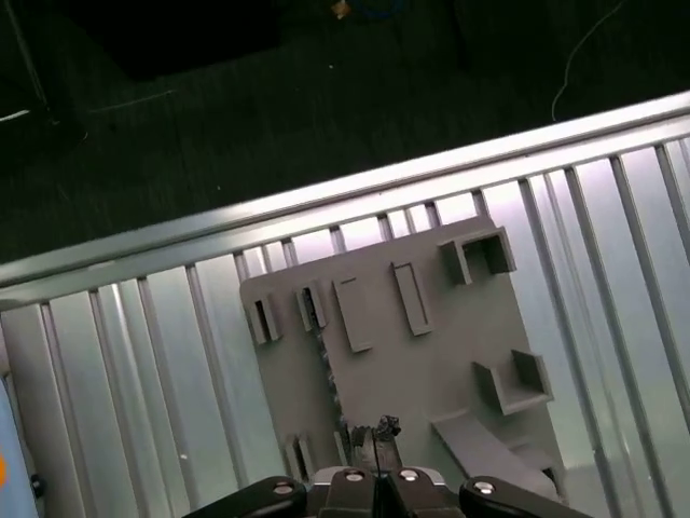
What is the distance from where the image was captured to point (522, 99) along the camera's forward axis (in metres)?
1.202

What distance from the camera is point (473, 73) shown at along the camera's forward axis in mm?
1203

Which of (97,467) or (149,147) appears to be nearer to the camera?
(97,467)

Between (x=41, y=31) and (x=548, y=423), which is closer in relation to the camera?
(x=548, y=423)

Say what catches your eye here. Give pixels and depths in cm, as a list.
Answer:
- grey holder block (431, 356): 33.1 cm

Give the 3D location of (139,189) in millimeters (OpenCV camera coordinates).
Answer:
(-555, -206, 1157)

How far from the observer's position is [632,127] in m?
0.357

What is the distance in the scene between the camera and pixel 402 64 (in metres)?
1.198

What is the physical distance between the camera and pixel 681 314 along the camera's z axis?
1.128 ft

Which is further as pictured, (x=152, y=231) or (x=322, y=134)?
(x=322, y=134)

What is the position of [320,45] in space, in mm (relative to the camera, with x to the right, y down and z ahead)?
(-64, -616, 1195)

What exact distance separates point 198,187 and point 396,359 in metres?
0.977

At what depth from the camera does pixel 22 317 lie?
1.097 ft

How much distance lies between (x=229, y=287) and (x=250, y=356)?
57 mm

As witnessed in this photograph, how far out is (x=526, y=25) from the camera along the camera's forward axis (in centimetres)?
122.3

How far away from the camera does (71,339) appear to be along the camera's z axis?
13.17 inches

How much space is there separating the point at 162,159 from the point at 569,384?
113.2 centimetres

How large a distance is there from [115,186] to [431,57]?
94.7cm
